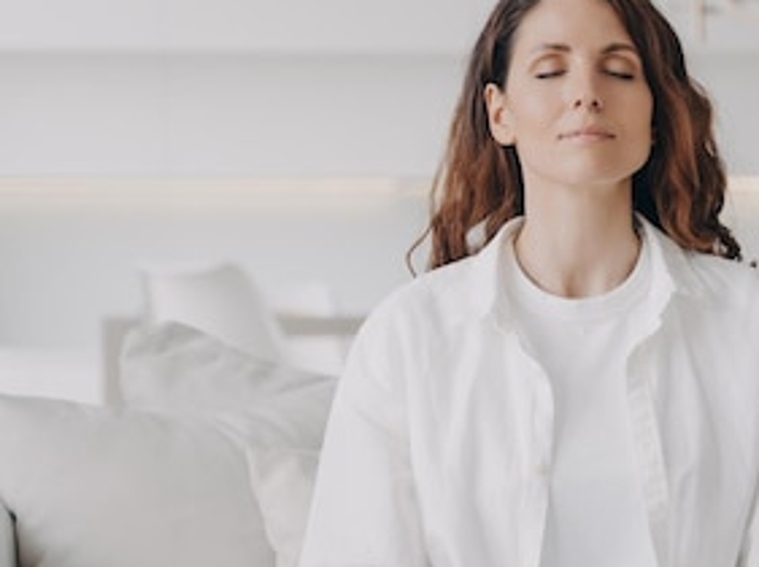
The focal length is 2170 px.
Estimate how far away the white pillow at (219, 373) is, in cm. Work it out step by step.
Endpoints: (109, 353), (331, 377)
True size ≈ 27.3 cm
Size in the image = √((331 − 109)² + (377 − 353)²) = 223 px
Distance = focal length × true size ÷ size in the image = 2170 × 27.3 ÷ 223 = 265.7 cm
